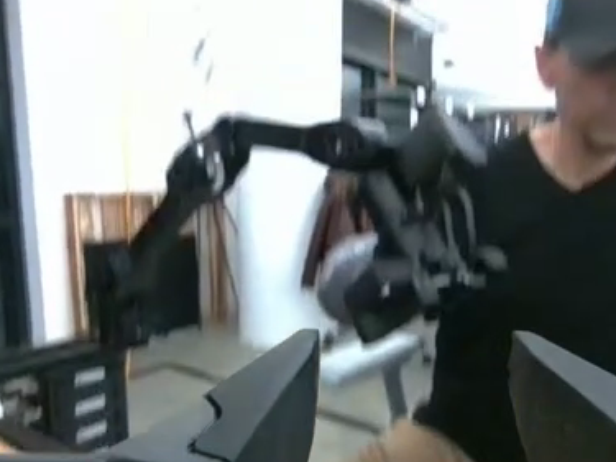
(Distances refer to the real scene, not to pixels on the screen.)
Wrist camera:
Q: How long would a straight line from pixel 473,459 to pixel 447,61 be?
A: 454 centimetres
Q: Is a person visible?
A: yep
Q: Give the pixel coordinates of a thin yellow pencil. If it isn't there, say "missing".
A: missing
